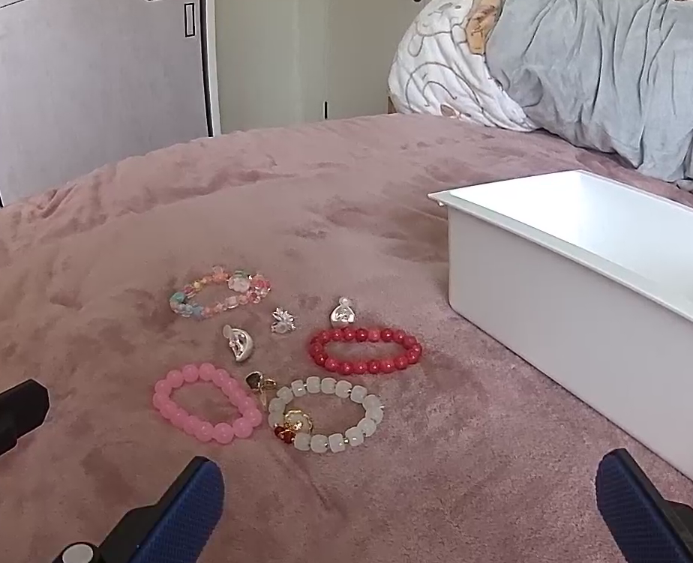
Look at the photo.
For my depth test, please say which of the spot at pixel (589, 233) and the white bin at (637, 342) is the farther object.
spot at pixel (589, 233)

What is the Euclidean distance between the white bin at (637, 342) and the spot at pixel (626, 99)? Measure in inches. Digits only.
29.6

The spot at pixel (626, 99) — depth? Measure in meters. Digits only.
0.720

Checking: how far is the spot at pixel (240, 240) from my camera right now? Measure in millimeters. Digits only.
468

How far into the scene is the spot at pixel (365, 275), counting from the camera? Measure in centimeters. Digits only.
41.9

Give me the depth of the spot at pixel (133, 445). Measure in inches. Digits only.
9.6

